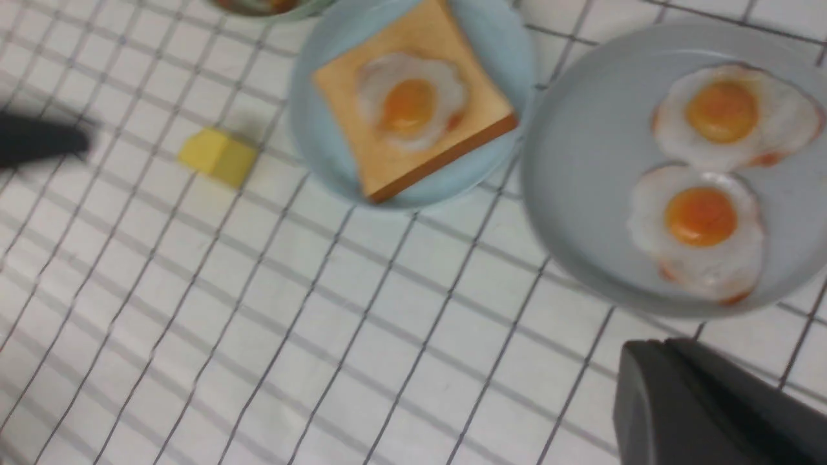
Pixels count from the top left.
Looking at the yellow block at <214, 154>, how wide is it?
3.4 cm.
